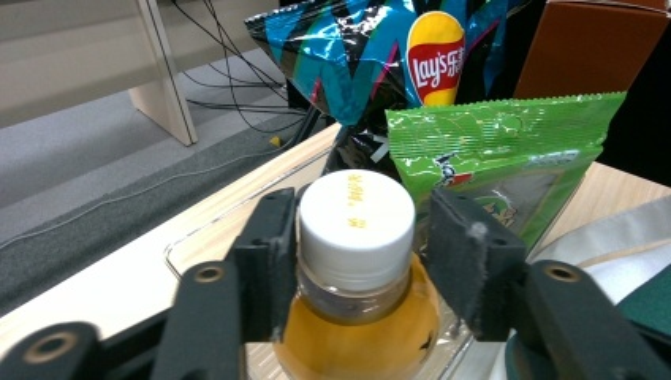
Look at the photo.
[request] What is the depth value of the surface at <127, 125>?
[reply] About 67.1 in from the camera.
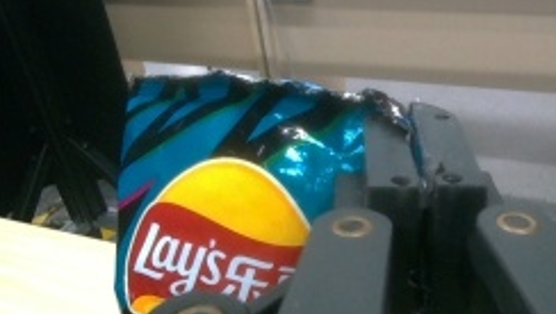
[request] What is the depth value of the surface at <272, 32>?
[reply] About 62.6 in from the camera.
